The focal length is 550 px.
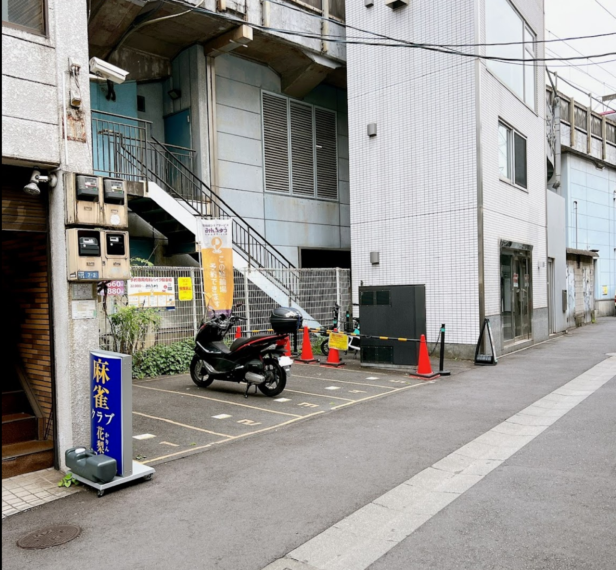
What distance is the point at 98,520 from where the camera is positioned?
450 cm

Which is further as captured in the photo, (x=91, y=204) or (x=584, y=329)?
(x=584, y=329)

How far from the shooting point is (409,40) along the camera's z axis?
1361 centimetres

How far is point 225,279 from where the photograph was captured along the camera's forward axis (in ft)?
36.9

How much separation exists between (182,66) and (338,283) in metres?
7.69

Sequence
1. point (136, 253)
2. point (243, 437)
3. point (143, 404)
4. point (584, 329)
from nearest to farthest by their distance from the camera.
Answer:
point (243, 437) < point (143, 404) < point (136, 253) < point (584, 329)

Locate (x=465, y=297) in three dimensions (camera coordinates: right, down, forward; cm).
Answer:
(364, 30, 1264)

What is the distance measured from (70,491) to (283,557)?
2516mm

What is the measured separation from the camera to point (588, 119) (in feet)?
85.6

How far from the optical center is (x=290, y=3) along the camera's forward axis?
52.7ft

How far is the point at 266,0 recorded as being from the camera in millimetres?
13766

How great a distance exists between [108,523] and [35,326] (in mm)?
2676

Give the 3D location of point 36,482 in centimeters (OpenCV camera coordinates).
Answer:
(-267, 194, 540)

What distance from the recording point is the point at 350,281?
53.8ft

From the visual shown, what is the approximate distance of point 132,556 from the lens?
3859 millimetres

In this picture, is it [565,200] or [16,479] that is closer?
[16,479]

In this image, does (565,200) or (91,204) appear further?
(565,200)

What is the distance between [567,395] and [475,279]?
407 centimetres

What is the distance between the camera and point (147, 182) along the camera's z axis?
12.4 metres

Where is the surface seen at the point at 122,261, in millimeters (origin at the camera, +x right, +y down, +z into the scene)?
(-1975, -249, 5816)

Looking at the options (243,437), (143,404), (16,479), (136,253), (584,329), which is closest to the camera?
(16,479)

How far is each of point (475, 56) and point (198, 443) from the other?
10457mm

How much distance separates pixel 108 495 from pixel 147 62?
1374 centimetres
